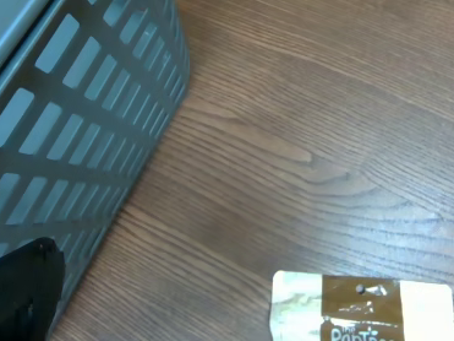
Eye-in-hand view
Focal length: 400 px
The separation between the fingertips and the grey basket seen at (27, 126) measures 12.6 centimeters.
